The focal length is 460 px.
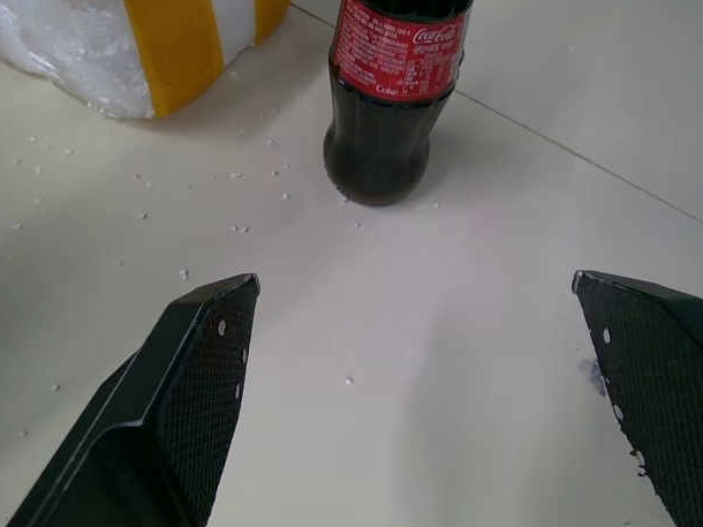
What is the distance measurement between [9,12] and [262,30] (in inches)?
5.25

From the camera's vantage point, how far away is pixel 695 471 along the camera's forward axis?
2.60 inches

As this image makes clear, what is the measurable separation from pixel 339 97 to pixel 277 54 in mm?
134

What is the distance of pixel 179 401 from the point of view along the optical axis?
0.208 ft

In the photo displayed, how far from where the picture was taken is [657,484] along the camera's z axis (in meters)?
0.074

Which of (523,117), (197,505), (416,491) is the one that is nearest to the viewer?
(197,505)

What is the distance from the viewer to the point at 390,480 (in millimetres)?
194

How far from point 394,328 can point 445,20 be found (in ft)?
0.452

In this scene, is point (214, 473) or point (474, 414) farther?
point (474, 414)

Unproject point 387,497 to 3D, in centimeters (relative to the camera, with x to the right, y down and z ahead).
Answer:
(1.5, 9.9, 19.0)

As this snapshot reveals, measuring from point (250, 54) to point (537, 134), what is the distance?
204 millimetres

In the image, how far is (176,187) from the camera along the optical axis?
0.250 m

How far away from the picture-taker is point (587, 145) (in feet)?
1.025

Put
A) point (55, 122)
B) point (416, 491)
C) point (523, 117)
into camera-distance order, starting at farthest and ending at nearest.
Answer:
1. point (523, 117)
2. point (55, 122)
3. point (416, 491)

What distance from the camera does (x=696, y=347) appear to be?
0.066 m

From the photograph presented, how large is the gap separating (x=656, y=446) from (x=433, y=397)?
0.474ft

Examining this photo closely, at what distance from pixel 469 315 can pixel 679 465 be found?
0.167 m

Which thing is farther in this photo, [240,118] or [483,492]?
[240,118]

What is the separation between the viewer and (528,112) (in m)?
0.318

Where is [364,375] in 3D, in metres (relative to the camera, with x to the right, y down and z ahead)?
(0.006, 0.053, 0.215)

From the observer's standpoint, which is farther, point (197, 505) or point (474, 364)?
point (474, 364)

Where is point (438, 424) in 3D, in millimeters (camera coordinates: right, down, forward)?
(40, 74, 208)

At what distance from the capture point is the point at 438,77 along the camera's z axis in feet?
0.610
